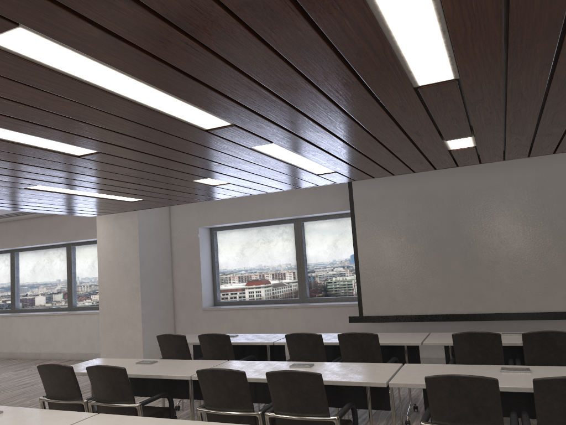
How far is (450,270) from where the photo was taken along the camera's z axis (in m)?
6.32

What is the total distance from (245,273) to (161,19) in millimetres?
7233

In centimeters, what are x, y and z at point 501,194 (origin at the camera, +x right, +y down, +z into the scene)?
(273, -23, 614)

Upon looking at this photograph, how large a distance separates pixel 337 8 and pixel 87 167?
2840mm

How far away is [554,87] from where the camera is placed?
2.74 meters

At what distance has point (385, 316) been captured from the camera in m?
6.62

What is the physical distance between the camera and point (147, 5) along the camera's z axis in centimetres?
162

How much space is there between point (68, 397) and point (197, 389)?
1.07 meters

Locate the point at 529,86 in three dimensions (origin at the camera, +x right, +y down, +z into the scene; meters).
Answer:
(1.36, -0.69, 2.70)

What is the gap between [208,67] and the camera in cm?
215

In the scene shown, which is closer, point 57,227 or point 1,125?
point 1,125

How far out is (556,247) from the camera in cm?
585

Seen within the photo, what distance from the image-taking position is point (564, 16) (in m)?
1.89

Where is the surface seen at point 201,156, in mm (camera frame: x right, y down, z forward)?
(-635, -439, 3818)

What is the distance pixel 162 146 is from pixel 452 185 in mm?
4239

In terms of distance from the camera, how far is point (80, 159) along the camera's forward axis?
364cm

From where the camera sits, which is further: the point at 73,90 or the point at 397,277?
the point at 397,277

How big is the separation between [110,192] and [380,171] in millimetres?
2841

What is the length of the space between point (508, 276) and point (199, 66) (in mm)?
5217

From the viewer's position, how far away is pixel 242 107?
8.90 ft

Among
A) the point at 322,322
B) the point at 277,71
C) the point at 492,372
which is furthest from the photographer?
the point at 322,322

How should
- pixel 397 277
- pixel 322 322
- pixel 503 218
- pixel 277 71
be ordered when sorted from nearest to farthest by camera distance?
pixel 277 71 → pixel 503 218 → pixel 397 277 → pixel 322 322

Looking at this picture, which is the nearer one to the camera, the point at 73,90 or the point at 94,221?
the point at 73,90
